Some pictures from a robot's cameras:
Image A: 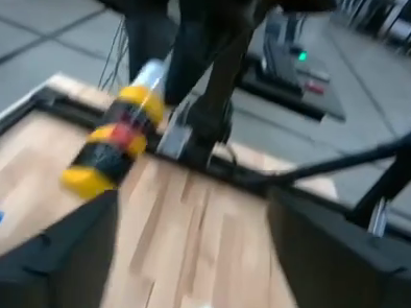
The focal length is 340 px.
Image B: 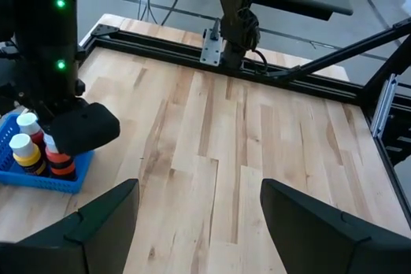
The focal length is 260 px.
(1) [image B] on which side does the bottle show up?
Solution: Left
